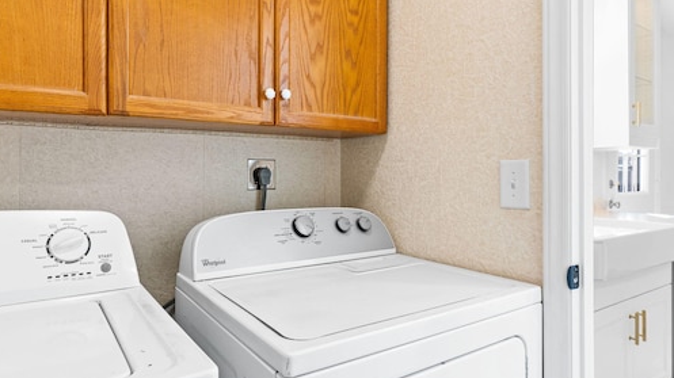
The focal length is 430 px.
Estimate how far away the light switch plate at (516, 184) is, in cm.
119.5
